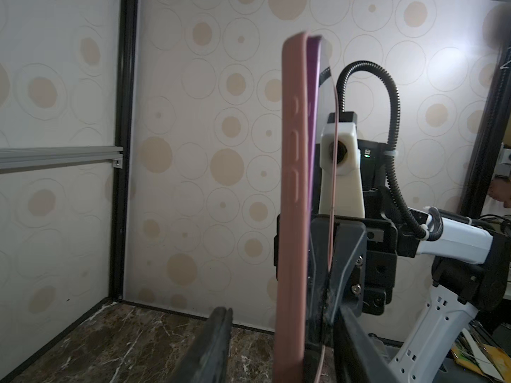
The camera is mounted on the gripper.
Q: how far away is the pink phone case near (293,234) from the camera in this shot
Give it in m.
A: about 0.084 m
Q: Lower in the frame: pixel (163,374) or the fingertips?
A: pixel (163,374)
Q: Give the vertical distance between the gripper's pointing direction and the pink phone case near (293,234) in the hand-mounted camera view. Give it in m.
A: up 0.035 m
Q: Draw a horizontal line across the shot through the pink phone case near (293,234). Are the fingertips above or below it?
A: below
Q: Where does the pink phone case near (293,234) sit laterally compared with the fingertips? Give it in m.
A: right 0.006 m
